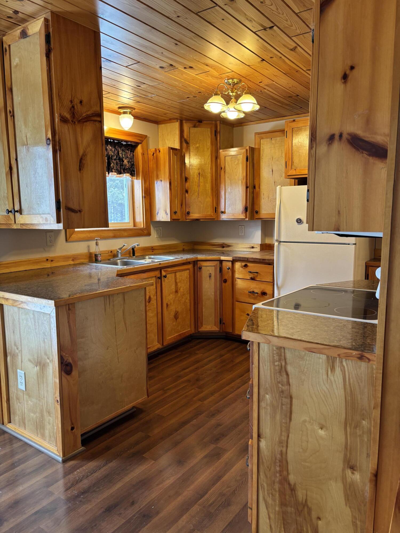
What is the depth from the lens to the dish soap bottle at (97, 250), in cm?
376.4
